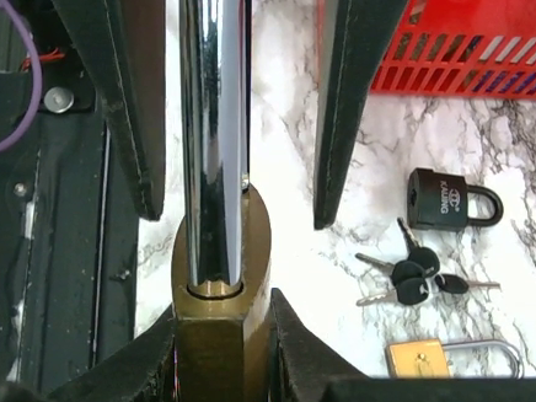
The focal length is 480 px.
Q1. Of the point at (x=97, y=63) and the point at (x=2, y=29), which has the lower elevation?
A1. The point at (x=2, y=29)

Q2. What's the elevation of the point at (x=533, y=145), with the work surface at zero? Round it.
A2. Roughly 0 centimetres

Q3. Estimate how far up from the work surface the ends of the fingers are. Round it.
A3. Roughly 28 centimetres

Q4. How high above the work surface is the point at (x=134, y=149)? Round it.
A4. Roughly 33 centimetres

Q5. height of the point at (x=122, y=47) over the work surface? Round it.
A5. Roughly 35 centimetres

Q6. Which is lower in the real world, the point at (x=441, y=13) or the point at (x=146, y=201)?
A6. The point at (x=441, y=13)

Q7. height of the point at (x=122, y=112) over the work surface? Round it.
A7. Roughly 33 centimetres

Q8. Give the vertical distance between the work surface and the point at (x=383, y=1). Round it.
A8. Roughly 36 centimetres

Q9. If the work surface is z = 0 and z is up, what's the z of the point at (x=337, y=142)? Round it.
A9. Roughly 33 centimetres

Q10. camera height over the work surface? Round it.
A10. Roughly 43 centimetres

